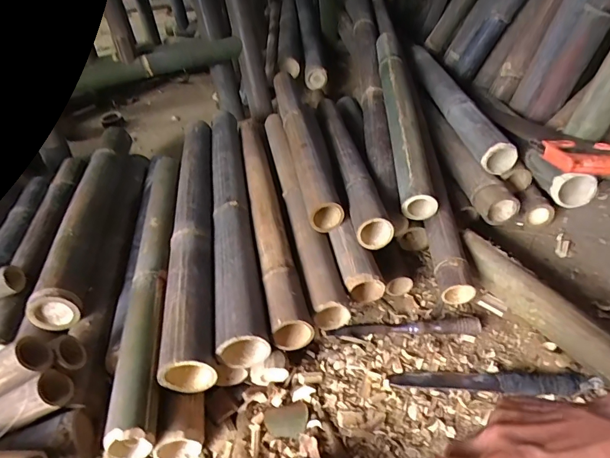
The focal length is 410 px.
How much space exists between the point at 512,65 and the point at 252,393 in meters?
1.038

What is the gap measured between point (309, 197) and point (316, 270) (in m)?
0.151

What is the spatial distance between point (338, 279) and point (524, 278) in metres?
0.289

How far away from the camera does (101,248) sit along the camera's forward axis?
0.797 m

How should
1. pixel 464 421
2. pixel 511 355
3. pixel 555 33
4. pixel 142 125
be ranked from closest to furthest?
pixel 464 421 → pixel 511 355 → pixel 555 33 → pixel 142 125

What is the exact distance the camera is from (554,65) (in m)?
0.952

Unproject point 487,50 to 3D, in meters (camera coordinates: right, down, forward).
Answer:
(0.523, -0.513, 1.168)

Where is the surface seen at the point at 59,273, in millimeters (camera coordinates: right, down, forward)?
(-402, 72, 666)

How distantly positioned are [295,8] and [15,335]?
178.0 centimetres

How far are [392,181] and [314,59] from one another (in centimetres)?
82.6

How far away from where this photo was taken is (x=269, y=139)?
1.050 meters

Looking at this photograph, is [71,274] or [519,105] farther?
[519,105]

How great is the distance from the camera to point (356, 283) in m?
0.608

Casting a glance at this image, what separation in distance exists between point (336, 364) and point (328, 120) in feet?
2.098

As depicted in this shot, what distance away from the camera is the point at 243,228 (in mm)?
720

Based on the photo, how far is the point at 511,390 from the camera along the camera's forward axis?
1.828 ft

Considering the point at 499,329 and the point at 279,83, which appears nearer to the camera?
the point at 499,329

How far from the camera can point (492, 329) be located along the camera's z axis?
649 mm

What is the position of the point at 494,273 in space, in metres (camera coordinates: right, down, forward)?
(0.309, 0.073, 0.664)

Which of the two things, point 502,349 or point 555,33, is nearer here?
point 502,349

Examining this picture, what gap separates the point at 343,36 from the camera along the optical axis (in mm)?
1604

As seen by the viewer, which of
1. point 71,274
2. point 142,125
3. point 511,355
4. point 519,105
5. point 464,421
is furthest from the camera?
point 142,125

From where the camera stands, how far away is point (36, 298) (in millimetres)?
627
